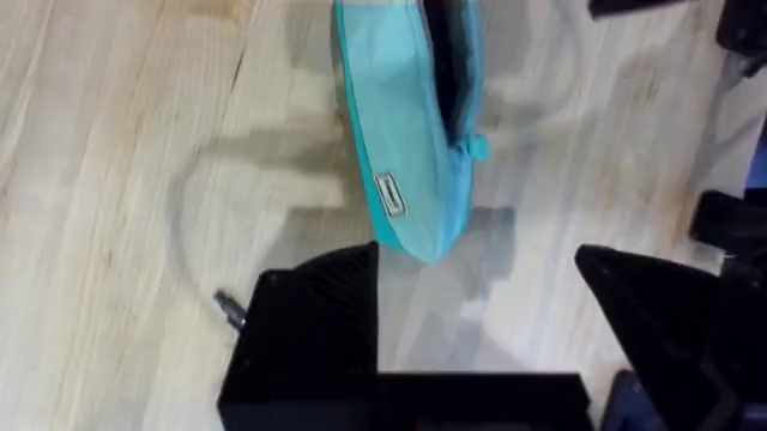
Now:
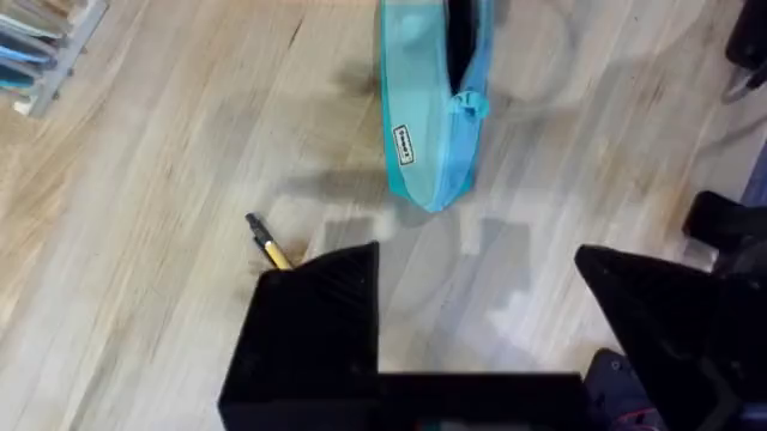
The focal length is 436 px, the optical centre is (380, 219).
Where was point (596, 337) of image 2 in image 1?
[612, 357]
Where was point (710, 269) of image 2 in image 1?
[717, 272]
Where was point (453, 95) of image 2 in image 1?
[451, 145]
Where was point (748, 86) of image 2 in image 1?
[745, 74]
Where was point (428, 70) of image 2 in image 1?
[413, 112]
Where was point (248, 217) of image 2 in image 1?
[216, 296]
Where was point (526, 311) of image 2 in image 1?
[541, 347]
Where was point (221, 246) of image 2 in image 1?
[189, 335]
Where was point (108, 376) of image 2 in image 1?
out of view
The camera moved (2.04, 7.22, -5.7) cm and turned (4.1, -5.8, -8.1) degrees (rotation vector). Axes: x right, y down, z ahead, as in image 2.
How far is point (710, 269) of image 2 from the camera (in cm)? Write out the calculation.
In image 1: (717, 272)
Lens distortion: small
Without the rotation = (717, 272) rotated by (-4.1, 5.8, 8.1) degrees = (785, 366)
Parallax in y = 366 - 269 = 97 px
Pixels from centre = 366 - 219 = 147 px
Depth = (focal length × move down - pixels from centre × move ahead) / parallax = (436 × 7.22 - 147 × (-5.7)) / 97 = (3147.92 - (-837.9)) / 97 = 3985.82 / 97 = 41.1 cm
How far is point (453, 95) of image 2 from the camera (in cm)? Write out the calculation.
In image 1: (451, 145)
Lens distortion: small
Without the rotation = (451, 145) rotated by (-4.1, 5.8, 8.1) degrees = (504, 189)
Parallax in y = 189 - 95 = 94 px
Pixels from centre = 189 - 219 = -30 px
Depth = (focal length × move down - pixels from centre × move ahead) / parallax = (436 × 7.22 - (-30) × (-5.7)) / 94 = (3147.92 - 171) / 94 = 2976.92 / 94 = 31.7 cm
